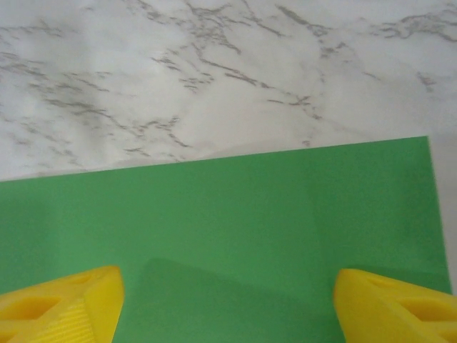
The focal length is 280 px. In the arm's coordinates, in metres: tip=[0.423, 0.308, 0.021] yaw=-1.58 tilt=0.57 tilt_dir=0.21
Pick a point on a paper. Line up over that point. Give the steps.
Paper: pixel (230, 248)
Spot straight below the gripper: (232, 279)
Error right in the picture ~ 0.000 m
Error up in the picture ~ 0.011 m
Picture right, in the arm's axes = (cos(yaw), sin(yaw)) = (cos(-1.58), sin(-1.58)) = (-0.009, -1.000)
Picture up, in the arm's axes = (-sin(yaw), cos(yaw)) = (1.000, -0.009)
Move = error right * picture right + error up * picture up = 0.000 * (-0.009, -1.000) + 0.011 * (1.000, -0.009) = (0.011, 0.000) m
Target = tip + move = (0.423, 0.308) + (0.011, 0.000) = (0.434, 0.308) m
Distance to move = sqrt(0.011**2 + 0.000**2) = 0.011 m
Lined up to begin with (within 0.02 m)? 0.011 < 0.02, so yes
